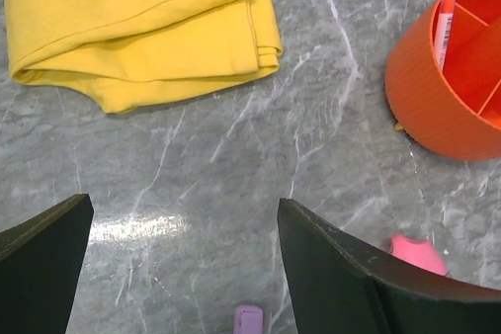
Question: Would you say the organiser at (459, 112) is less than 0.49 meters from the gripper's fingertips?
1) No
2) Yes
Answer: 2

